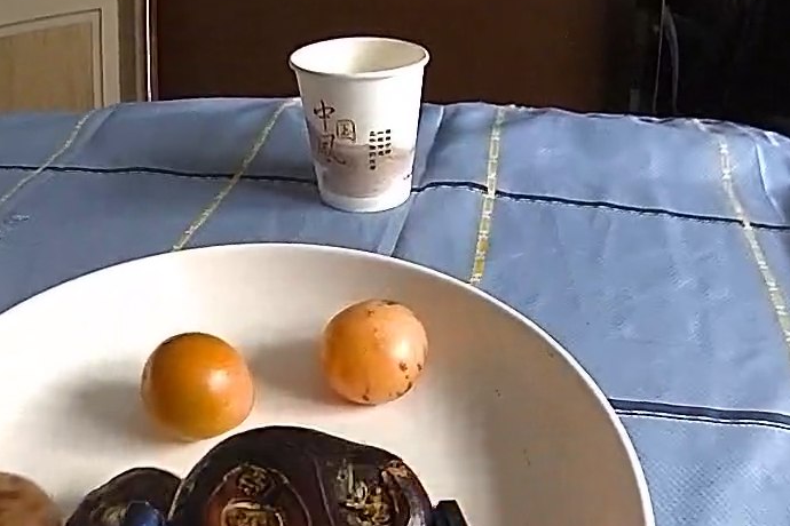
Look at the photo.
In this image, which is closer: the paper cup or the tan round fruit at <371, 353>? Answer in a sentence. The paper cup and the tan round fruit at <371, 353> differ in depth, and the closer of them is the tan round fruit.
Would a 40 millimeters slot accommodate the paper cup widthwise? No
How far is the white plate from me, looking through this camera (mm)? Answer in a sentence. From the viewpoint of this photo, the white plate is 234 millimeters away.
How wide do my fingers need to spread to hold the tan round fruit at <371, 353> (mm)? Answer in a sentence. The width across the tan round fruit at <371, 353> works out to 38 millimeters.
